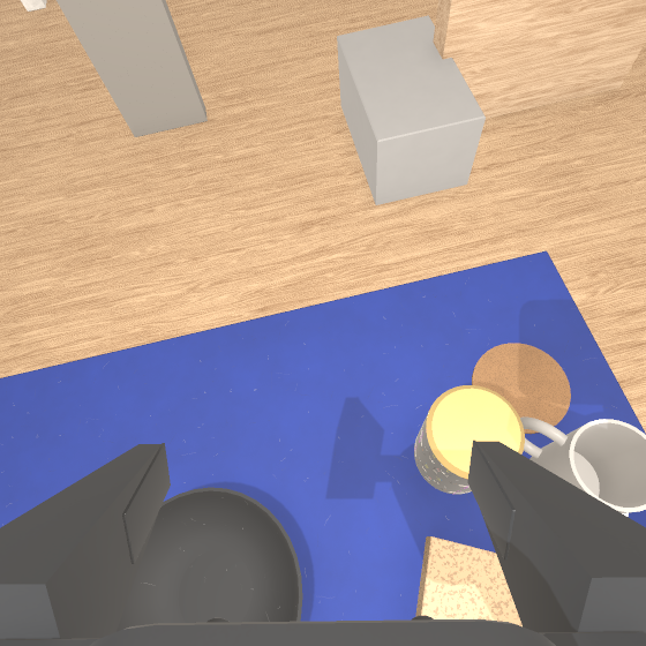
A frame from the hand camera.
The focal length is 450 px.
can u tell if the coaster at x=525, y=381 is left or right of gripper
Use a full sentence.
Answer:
Aligning the TCP with the coaster at x=525, y=381 requires a shift to the right.
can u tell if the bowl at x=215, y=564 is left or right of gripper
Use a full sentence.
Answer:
Aligning the TCP with the bowl at x=215, y=564 requires a shift to the left.
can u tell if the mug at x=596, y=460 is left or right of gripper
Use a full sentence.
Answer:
Aligning the TCP with the mug at x=596, y=460 requires a shift to the right.
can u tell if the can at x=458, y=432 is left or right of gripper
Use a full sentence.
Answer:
Aligning the TCP with the can at x=458, y=432 requires a shift to the right.
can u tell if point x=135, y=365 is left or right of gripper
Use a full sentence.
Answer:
Aligning the TCP with point x=135, y=365 requires a shift to the left.
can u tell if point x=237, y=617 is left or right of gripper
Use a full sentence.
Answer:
Aligning the TCP with point x=237, y=617 requires a shift to the left.
